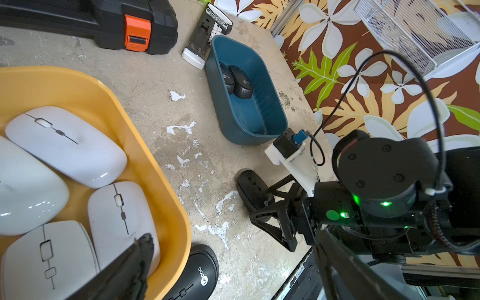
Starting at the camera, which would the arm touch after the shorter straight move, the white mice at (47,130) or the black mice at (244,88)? the white mice
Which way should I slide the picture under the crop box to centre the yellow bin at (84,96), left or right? right
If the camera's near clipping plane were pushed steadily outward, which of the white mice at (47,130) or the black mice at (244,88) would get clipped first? the white mice
